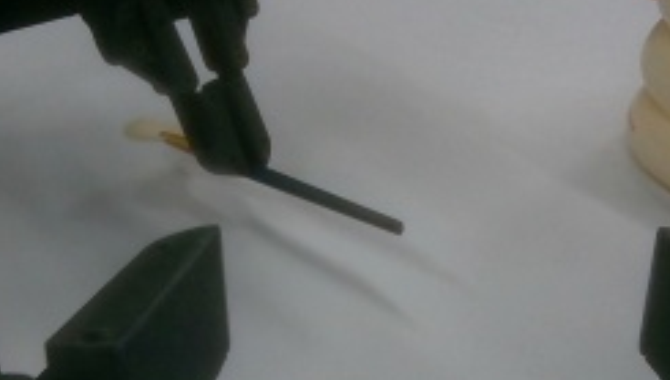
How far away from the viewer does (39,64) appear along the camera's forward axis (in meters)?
0.446

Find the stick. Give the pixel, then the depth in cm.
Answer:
(332, 203), 26.1 cm

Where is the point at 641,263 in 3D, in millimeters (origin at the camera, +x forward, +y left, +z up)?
(227, -122, -29)

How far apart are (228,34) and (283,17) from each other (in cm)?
23.6

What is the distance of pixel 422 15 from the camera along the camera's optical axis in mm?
454

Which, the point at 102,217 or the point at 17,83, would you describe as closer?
the point at 102,217

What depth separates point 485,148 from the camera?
30.2 cm

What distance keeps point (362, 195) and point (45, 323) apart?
143 millimetres

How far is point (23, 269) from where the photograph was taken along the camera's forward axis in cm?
26.6

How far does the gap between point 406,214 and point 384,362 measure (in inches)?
3.21

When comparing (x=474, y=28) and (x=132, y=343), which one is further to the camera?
(x=474, y=28)

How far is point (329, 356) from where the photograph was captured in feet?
0.685

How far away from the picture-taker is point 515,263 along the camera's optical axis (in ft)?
0.770

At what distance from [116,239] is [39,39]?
28.4 cm

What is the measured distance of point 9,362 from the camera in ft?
0.737

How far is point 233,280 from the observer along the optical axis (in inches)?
9.70

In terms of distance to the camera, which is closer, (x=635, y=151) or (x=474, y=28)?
(x=635, y=151)

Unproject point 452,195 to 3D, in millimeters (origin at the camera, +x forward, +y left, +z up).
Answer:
(275, -55, -3)
